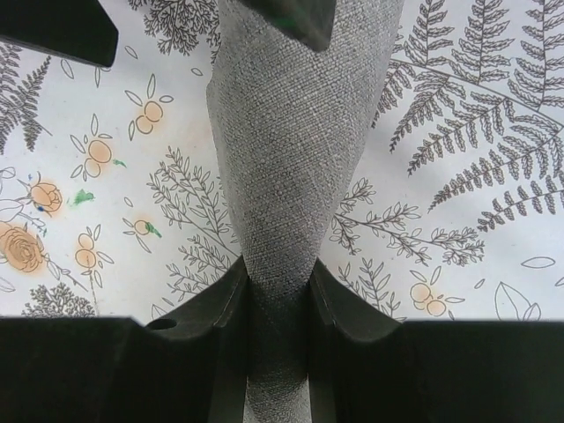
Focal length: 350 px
more distant of point column 512, row 33 / point column 146, row 302 ... Point column 146, row 302.
point column 119, row 63 distance from lens ... 0.159 m.
farther from lens, point column 19, row 246 or point column 534, row 308 ... Point column 19, row 246.
